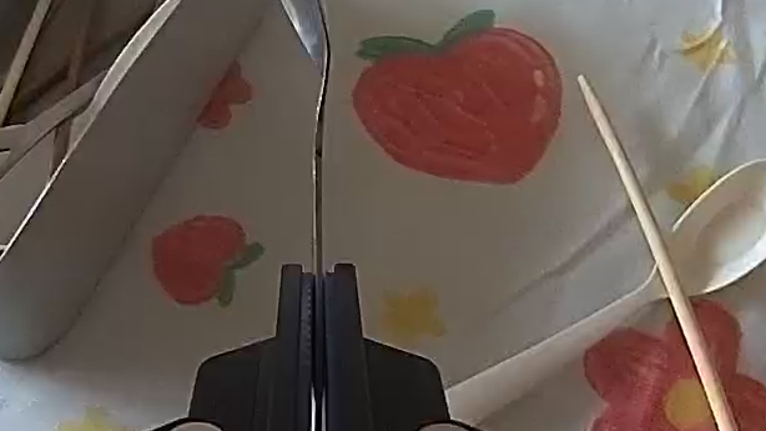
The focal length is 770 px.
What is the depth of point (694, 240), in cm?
23.1
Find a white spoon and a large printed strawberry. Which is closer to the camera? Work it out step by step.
White spoon: at (746, 214), depth ~ 22.8 cm
Large printed strawberry: at (469, 106), depth ~ 28.5 cm
Depths: 22.8 < 28.5
Answer: white spoon
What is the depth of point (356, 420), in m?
0.084
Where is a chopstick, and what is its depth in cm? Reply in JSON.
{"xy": [635, 196], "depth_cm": 24.5}
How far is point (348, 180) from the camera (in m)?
0.271
